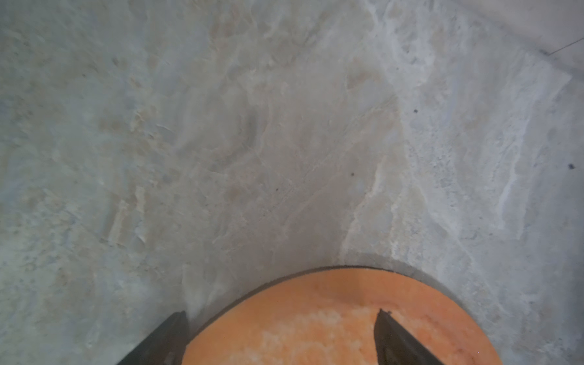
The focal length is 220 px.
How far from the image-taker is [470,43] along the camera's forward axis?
0.12m

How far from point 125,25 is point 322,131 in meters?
0.09

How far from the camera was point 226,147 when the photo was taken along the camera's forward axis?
0.10m

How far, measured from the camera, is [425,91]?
0.12 meters

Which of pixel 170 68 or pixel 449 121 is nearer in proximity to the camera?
pixel 170 68

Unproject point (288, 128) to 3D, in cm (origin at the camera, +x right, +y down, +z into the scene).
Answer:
(-0.2, -2.3, 10.2)

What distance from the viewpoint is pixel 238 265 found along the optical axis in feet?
0.32

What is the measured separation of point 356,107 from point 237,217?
0.245 feet

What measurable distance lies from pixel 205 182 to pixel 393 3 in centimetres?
12.1

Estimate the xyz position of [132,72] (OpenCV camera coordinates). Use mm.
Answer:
(-66, -43, 90)

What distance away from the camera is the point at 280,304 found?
0.10m

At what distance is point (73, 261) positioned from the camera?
3.38 inches

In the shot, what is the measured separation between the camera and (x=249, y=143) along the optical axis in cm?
9.9

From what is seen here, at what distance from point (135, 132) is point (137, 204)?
0.03 m

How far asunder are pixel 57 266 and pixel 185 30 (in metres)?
0.11

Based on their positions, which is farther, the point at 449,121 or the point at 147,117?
the point at 449,121

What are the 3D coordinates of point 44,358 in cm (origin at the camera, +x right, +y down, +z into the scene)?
(-10.3, 6.8, 8.4)

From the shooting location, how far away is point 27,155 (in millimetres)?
83

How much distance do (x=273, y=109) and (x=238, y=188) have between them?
37 mm

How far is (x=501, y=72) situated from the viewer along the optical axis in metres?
0.12

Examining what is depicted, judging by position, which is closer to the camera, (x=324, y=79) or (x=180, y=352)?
(x=180, y=352)
